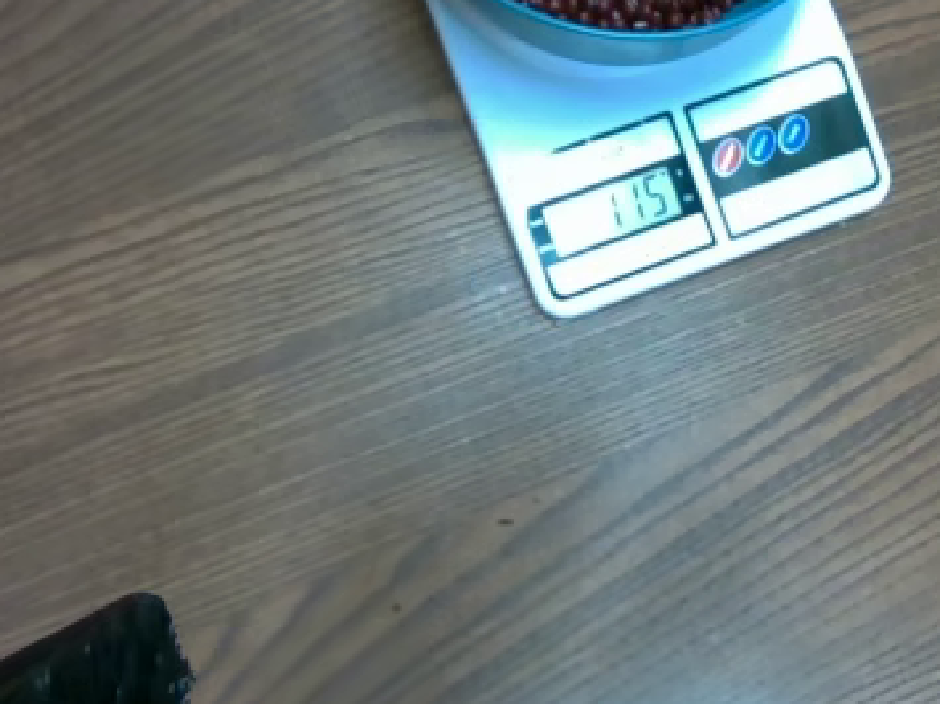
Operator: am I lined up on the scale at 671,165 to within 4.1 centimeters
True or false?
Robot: True
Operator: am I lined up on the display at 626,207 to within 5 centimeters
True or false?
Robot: True
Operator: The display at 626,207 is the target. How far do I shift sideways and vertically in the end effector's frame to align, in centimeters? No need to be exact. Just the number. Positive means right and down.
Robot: 1, 3
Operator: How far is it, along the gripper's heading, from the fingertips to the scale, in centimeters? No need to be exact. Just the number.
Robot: 26
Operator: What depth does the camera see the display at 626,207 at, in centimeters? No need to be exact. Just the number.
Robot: 34
